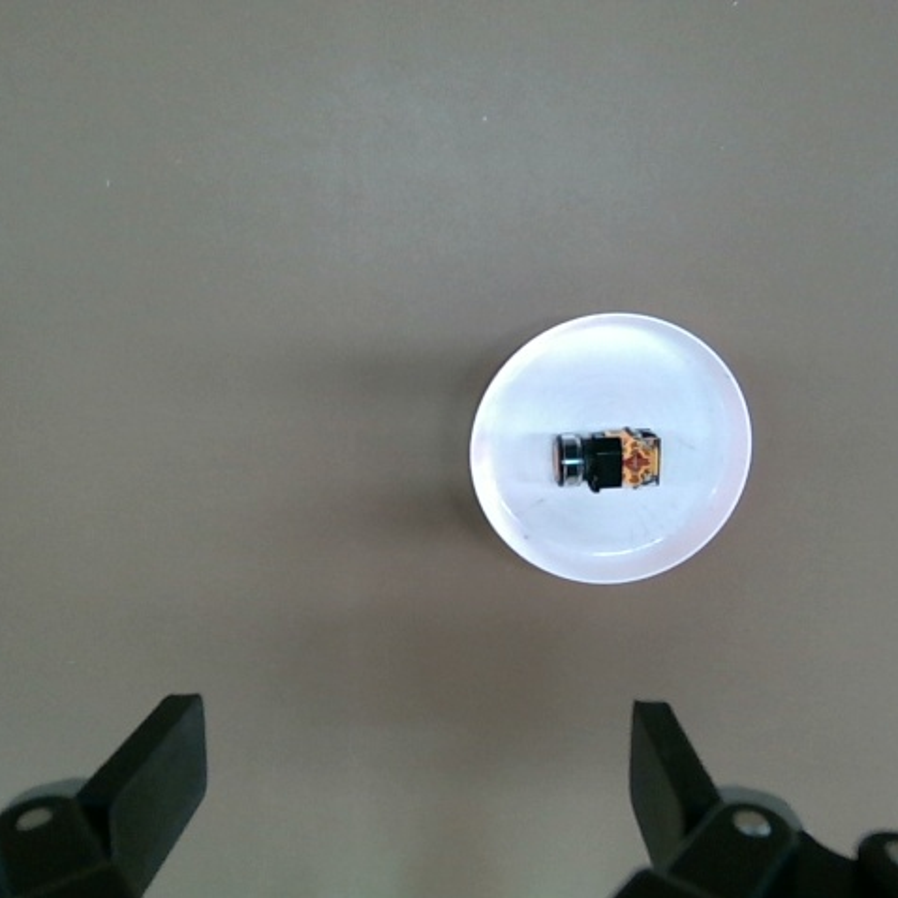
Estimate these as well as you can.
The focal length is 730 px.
The straight-line distance between the gripper tips and the switch at (609, 461) is 12.7 inches.
